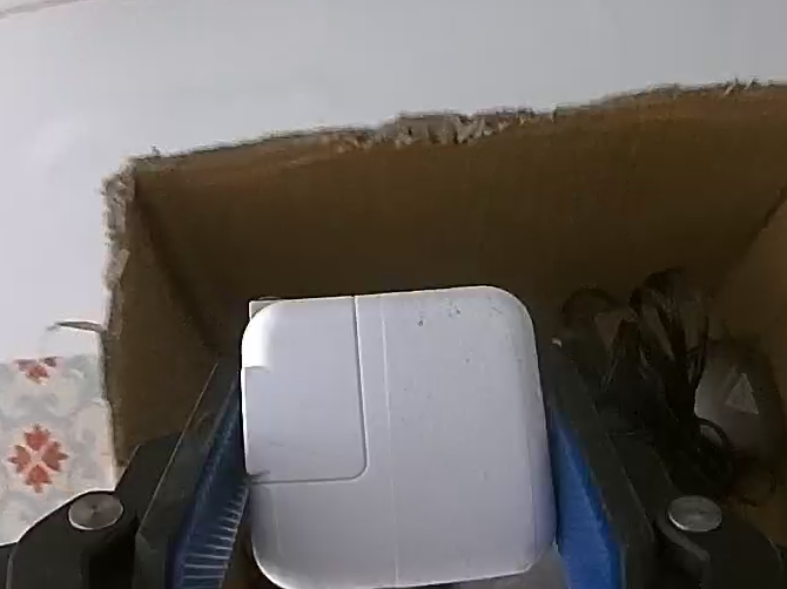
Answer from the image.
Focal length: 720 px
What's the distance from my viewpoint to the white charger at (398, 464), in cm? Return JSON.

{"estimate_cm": 9.2}

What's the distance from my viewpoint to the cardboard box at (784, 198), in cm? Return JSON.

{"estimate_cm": 24.9}

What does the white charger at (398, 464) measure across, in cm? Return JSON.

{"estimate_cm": 4.2}

